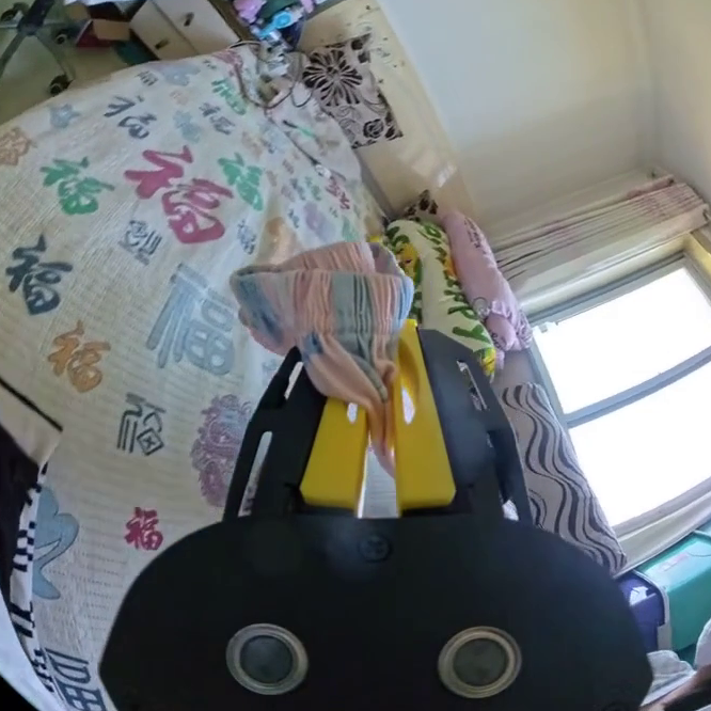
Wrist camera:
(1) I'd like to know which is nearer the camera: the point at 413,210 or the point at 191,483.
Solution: point at 191,483
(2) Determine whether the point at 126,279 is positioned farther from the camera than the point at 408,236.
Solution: No
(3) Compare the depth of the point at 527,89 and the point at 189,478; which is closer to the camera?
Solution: point at 189,478
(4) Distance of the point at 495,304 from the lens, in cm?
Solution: 127
